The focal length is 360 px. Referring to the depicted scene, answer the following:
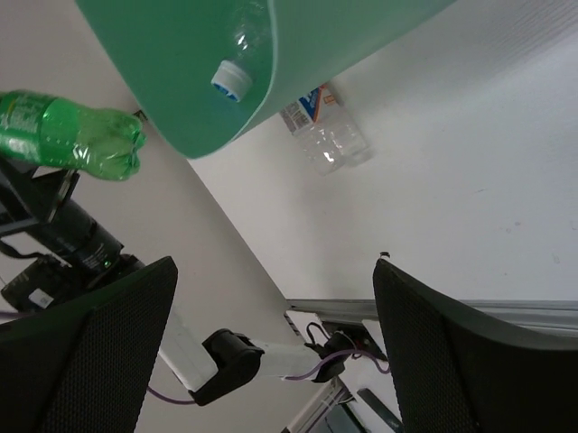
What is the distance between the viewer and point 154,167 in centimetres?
104.8

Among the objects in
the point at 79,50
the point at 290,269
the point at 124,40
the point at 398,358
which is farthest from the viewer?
the point at 290,269

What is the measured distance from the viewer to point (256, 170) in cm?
76.2

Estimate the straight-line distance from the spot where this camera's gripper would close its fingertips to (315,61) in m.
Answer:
0.09

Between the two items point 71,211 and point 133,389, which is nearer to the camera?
point 133,389

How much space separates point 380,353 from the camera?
80.2 cm

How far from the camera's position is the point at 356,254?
66.0 cm

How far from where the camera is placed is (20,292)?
38.0 centimetres

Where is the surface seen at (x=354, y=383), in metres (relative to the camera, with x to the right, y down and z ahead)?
(0.198, 0.491, 1.066)

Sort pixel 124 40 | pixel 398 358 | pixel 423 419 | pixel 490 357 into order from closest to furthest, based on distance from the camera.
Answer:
pixel 490 357 → pixel 423 419 → pixel 398 358 → pixel 124 40

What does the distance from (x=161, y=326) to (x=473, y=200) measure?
0.39m

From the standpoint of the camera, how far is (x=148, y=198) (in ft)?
3.37

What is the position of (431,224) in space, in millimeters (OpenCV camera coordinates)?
(194, 3, 482)

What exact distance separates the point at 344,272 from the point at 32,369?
2.269 ft

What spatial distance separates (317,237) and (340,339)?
27.8 centimetres

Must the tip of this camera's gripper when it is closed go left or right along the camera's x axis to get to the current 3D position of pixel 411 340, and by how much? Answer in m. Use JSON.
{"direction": "right", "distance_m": 0.042}

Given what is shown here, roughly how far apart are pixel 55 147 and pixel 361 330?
0.71 metres

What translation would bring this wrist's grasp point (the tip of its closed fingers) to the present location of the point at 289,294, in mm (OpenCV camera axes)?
(7, 197, 890)

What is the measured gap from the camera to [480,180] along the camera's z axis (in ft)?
1.28

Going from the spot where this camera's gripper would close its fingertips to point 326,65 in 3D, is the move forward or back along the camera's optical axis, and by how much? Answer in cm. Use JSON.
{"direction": "forward", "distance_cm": 2.8}

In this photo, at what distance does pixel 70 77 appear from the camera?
2.281ft

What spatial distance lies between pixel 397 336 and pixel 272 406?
43.68 inches

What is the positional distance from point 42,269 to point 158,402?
69.0cm

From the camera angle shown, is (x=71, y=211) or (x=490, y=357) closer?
(x=490, y=357)

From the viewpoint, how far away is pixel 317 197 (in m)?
0.65

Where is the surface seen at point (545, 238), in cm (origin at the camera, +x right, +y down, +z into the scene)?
(27.3, 1.8, 37.4)

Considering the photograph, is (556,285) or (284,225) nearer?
(556,285)
